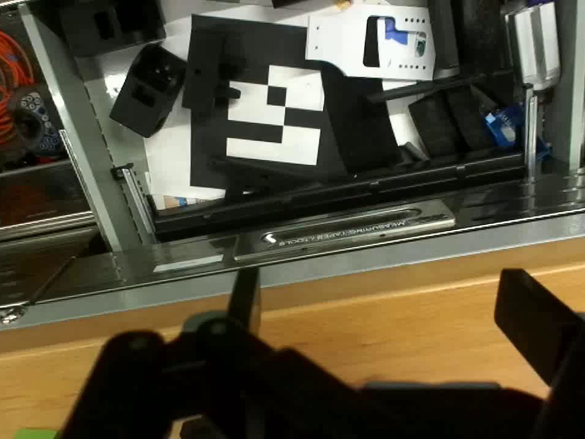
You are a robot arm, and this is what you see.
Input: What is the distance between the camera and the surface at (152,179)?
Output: 0.533 meters.
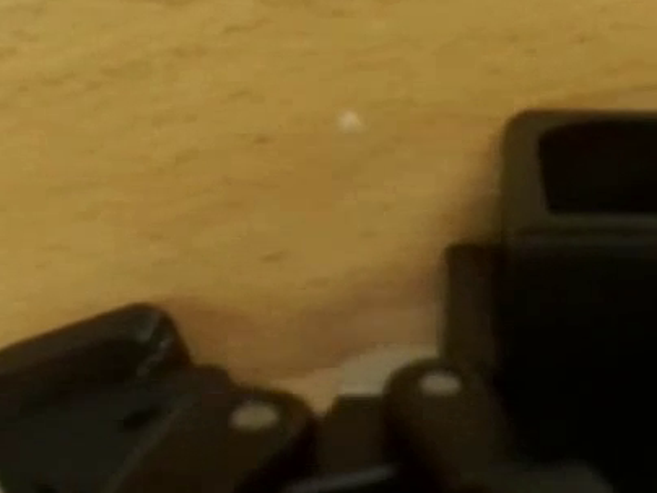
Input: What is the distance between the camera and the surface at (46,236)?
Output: 0.172 meters.
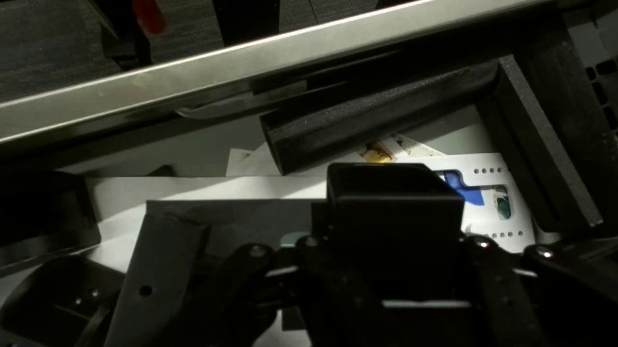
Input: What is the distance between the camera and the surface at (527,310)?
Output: 0.086 meters.
